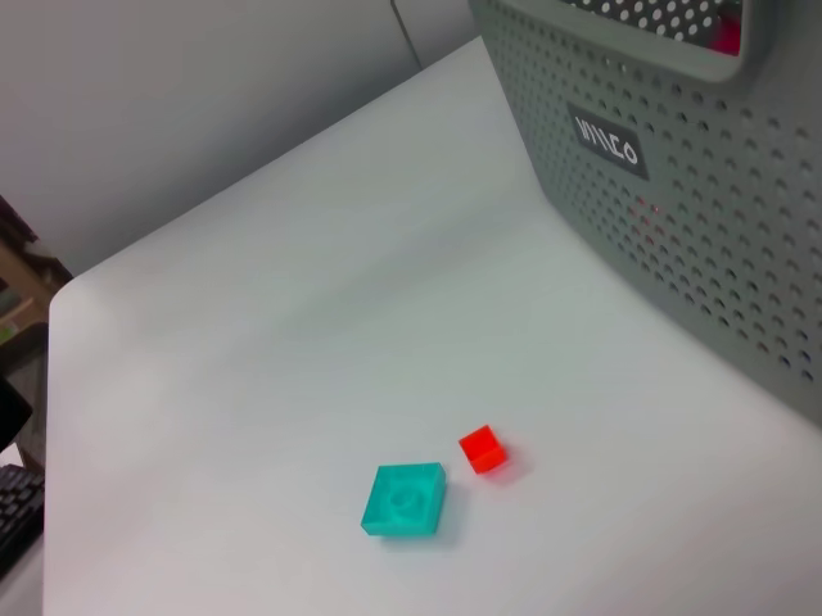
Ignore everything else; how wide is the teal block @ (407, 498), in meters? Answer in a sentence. In reality, the teal block @ (407, 498) is 0.034 meters wide.
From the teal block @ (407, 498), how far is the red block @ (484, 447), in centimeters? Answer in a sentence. The segment joining the teal block @ (407, 498) and the red block @ (484, 447) has a length of 4.0 centimeters.
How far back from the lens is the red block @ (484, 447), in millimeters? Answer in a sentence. Looking through the camera, the red block @ (484, 447) is about 340 millimeters away.
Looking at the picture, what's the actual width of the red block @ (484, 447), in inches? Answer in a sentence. The real width of the red block @ (484, 447) is roughly 0.6 inches.
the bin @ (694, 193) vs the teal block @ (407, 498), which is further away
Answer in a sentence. When the bin @ (694, 193) and the teal block @ (407, 498) are compared by camera distance, the farther is the teal block.
